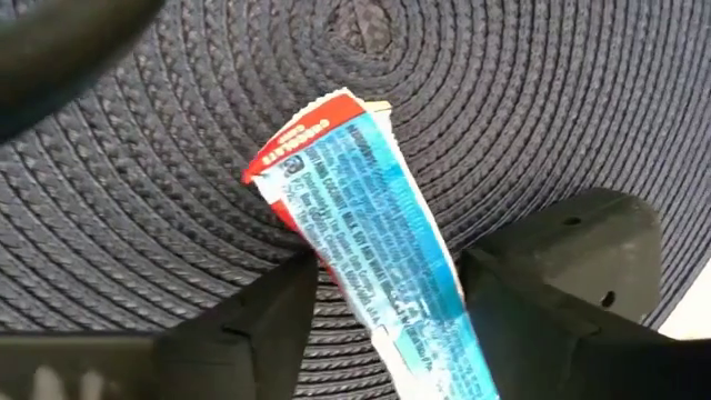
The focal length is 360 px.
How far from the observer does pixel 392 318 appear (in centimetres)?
9.3

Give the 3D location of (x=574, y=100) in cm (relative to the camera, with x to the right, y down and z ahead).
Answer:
(7.4, -3.5, 12.2)

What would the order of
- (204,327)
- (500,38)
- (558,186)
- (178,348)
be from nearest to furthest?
(178,348), (204,327), (500,38), (558,186)

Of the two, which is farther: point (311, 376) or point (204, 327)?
point (311, 376)

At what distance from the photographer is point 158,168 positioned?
92mm

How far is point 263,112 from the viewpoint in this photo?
9.6 centimetres

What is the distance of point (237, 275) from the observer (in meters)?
0.106

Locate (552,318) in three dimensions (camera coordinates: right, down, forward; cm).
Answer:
(3.5, 2.1, 6.4)

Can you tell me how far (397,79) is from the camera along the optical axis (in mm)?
103

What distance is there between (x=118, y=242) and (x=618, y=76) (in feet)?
0.546

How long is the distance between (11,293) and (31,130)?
43 millimetres

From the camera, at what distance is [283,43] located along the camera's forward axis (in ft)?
0.304

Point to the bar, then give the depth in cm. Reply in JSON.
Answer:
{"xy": [372, 256], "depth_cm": 8.8}

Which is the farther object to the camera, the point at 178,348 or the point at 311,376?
the point at 311,376

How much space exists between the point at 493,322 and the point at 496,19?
0.284ft

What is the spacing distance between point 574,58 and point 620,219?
5.4 cm

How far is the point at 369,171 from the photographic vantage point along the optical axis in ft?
0.274

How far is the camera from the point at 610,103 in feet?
0.414
